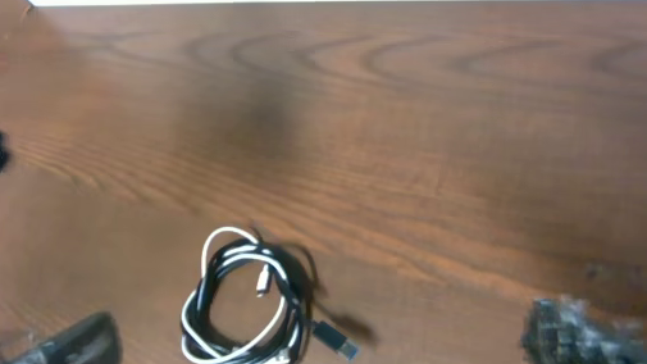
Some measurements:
[INFO] closer to camera (the surface at (388,204) vs the surface at (136,242)): The surface at (388,204).
[INFO] Euclidean the surface at (168,185)–the surface at (136,242): 7.9 centimeters.
[INFO] the surface at (235,222) depth estimate: 44.9 centimeters.
[INFO] nearer to lens (the surface at (383,69) / the surface at (492,246)): The surface at (492,246).
[INFO] estimated depth of the surface at (461,105): 44.1 centimeters.
